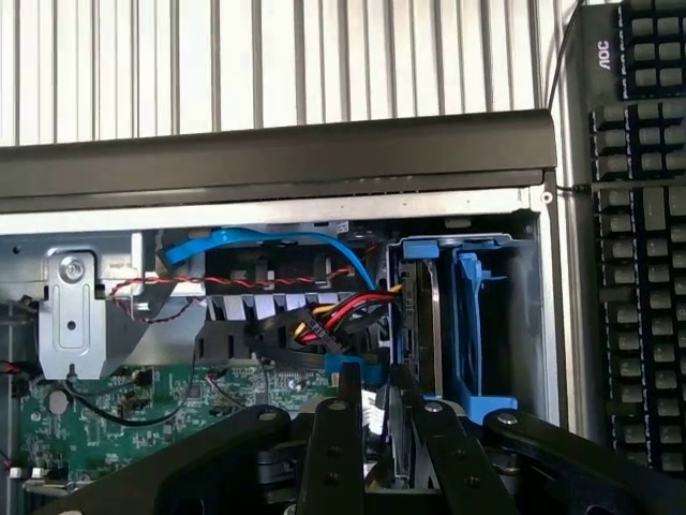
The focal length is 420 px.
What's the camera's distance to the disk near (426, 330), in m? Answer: 0.206 m
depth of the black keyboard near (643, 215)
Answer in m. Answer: 0.307 m
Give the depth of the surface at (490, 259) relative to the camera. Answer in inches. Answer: 9.4 in
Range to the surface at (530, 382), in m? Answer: 0.206 m
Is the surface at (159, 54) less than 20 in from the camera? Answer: Yes
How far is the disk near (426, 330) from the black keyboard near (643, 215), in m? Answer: 0.218 m
